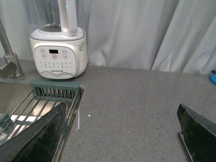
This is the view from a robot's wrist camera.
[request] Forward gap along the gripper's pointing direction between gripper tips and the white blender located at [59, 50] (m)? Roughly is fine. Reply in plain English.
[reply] To be level with the white blender located at [59, 50], the gripper must still advance 0.38m.
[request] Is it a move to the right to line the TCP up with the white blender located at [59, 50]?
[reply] no
